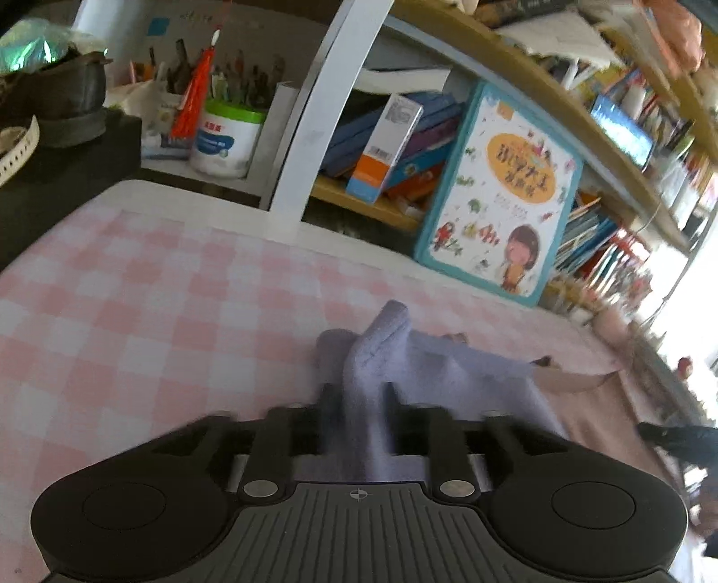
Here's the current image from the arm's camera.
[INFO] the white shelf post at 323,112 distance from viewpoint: 13 inches
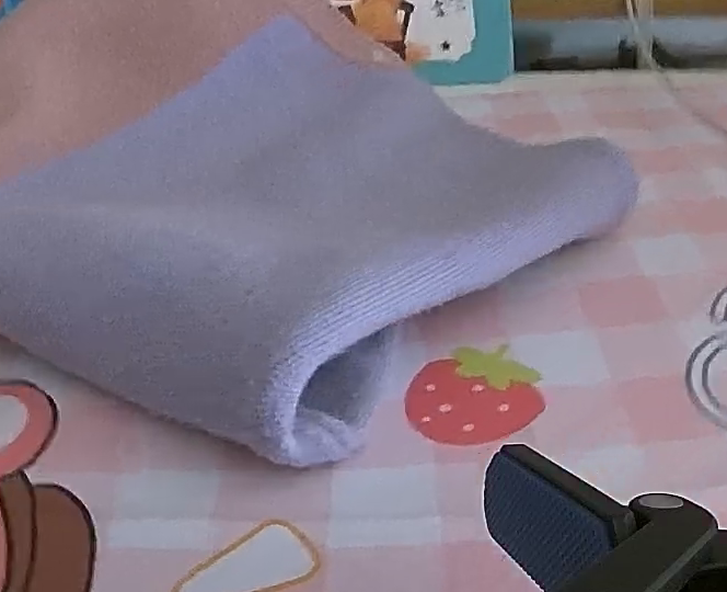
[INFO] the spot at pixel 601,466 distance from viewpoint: 8 inches
